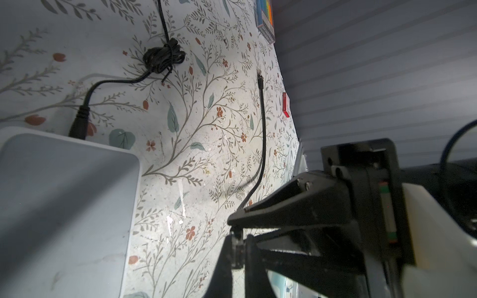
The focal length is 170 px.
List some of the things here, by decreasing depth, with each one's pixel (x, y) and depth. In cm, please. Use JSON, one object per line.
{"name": "red box", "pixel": [286, 110], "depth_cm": 54.7}
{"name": "colorful box", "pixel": [264, 21], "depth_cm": 44.1}
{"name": "black power cable", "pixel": [156, 60], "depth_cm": 15.5}

